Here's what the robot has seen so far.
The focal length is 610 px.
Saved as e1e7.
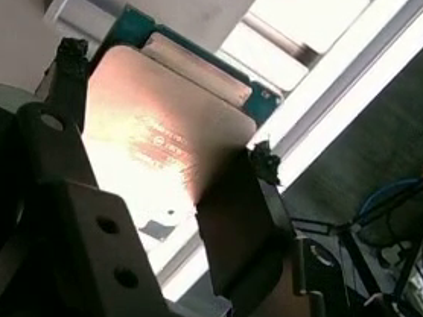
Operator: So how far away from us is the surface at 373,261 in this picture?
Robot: around 144.1 cm
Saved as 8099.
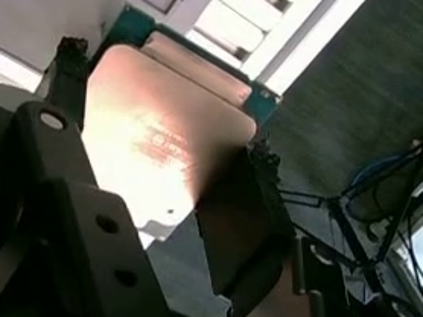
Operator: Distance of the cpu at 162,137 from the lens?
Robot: around 14.7 cm
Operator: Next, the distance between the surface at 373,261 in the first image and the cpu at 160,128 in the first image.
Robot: around 136.8 cm
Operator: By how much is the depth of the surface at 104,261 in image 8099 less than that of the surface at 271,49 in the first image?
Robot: 21.3 cm
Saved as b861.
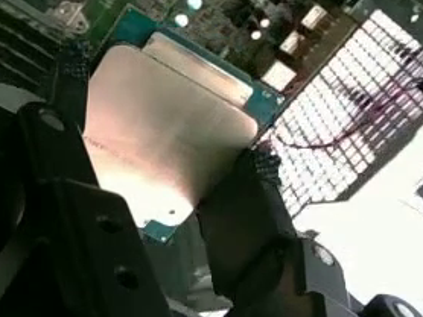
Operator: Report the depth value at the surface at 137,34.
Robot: around 13.4 cm
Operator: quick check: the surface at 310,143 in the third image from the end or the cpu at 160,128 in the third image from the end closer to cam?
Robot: the cpu at 160,128 in the third image from the end
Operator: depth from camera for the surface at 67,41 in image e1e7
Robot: around 14.2 cm
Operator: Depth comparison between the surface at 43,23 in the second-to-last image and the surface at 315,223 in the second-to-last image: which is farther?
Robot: the surface at 315,223 in the second-to-last image
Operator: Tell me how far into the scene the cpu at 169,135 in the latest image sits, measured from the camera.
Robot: around 15.0 cm
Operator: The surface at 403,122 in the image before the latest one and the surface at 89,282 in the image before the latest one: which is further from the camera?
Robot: the surface at 403,122 in the image before the latest one
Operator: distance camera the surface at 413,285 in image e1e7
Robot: around 123.2 cm
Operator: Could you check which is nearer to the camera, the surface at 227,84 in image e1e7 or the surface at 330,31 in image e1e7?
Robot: the surface at 227,84 in image e1e7
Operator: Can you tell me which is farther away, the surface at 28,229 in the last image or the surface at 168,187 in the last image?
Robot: the surface at 168,187 in the last image
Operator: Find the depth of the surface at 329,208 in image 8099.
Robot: around 142.2 cm
